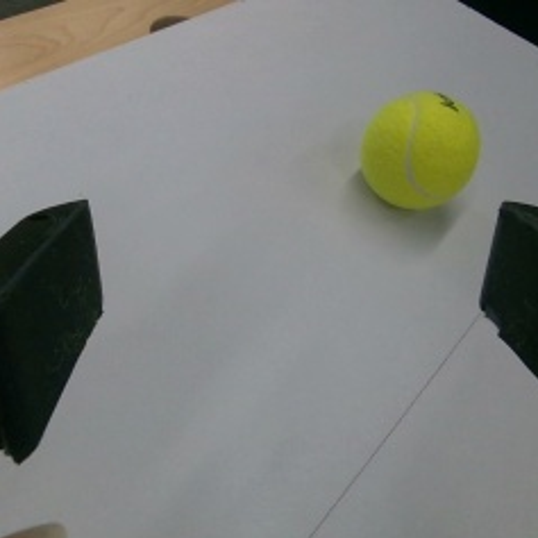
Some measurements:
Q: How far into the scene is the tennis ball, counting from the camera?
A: It's roughly 25.9 centimeters from the lens.
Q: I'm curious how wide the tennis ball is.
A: It measures about 6.1 centimeters.
